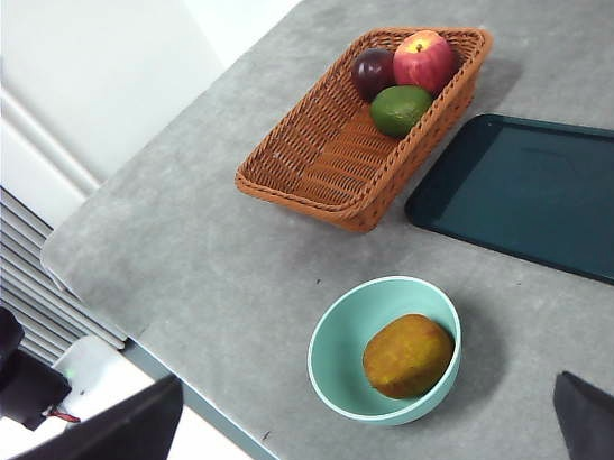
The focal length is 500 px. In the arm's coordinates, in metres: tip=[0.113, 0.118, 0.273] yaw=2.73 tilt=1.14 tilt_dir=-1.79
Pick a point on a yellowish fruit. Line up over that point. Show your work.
Yellowish fruit: at (408, 356)
Going straight down, the gripper lands: below the picture
Gap right in the picture ≈ -0.052 m
Gap up in the picture ≈ 0.140 m
Picture right, in the arm's axes = (cos(yaw), sin(yaw)) = (cos(2.73), sin(2.73)) = (-0.916, 0.400)
Picture up, in the arm's axes = (-sin(yaw), cos(yaw)) = (-0.400, -0.916)
Move = gap right × picture right + gap up × picture up = -0.052 × (-0.916, 0.400) + 0.140 × (-0.400, -0.916) = (-0.008, -0.149) m
New position = tip + move = (0.113, 0.118) + (-0.008, -0.149) = (0.105, -0.031) m
Distance to move = √((-0.008)² + (-0.149)²) = 0.149 m
Already lined up (within 0.02 m)? 0.149 ≥ 0.02, so no
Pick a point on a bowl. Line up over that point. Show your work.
Bowl: at (342, 353)
Going straight down, the gripper lands: below the picture
Gap right in the picture ≈ -0.112 m
Gap up in the picture ≈ 0.164 m
Picture right, in the arm's axes = (cos(yaw), sin(yaw)) = (cos(2.73), sin(2.73)) = (-0.916, 0.400)
Picture up, in the arm's axes = (-sin(yaw), cos(yaw)) = (-0.400, -0.916)
Move = gap right × picture right + gap up × picture up = -0.112 × (-0.916, 0.400) + 0.164 × (-0.400, -0.916) = (0.037, -0.195) m
New position = tip + move = (0.113, 0.118) + (0.037, -0.195) = (0.150, -0.077) m
Distance to move = √(0.037² + (-0.195)²) = 0.198 m
Already lined up (within 0.02 m)? 0.198 ≥ 0.02, so no
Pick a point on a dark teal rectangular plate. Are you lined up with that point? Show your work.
Dark teal rectangular plate: at (573, 202)
Going straight down, the gripper lands: below the picture
Gap right in the picture ≈ 0.098 m
Gap up in the picture ≈ 0.286 m
Picture right, in the arm's axes = (cos(yaw), sin(yaw)) = (cos(2.73), sin(2.73)) = (-0.916, 0.400)
Picture up, in the arm's axes = (-sin(yaw), cos(yaw)) = (-0.400, -0.916)
Move = gap right × picture right + gap up × picture up = 0.098 × (-0.916, 0.400) + 0.286 × (-0.400, -0.916) = (-0.204, -0.223) m
New position = tip + move = (0.113, 0.118) + (-0.204, -0.223) = (-0.091, -0.105) m
Distance to move = √((-0.204)² + (-0.223)²) = 0.302 m
Lined up (within 0.02 m)? 0.302 ≥ 0.02, so no
